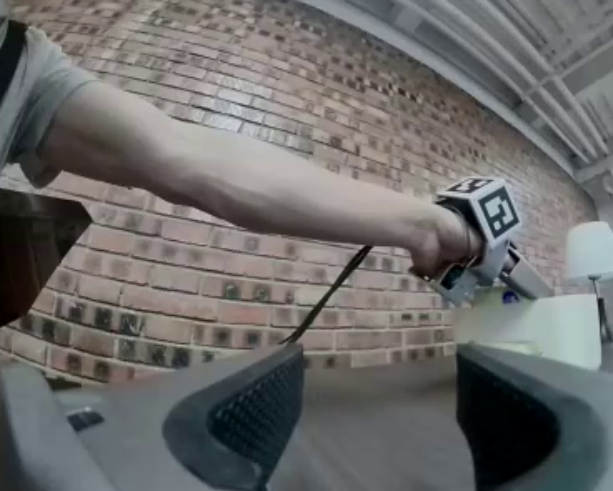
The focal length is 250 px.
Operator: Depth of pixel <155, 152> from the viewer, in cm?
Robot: about 16.3 centimetres
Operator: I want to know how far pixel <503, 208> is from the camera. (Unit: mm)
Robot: about 184 millimetres
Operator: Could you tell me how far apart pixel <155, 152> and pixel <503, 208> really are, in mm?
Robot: about 288 millimetres
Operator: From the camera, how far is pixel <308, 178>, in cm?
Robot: about 17.6 centimetres
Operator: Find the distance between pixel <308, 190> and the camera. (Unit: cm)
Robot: about 17.3 centimetres
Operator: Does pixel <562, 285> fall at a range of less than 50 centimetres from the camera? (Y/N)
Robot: N
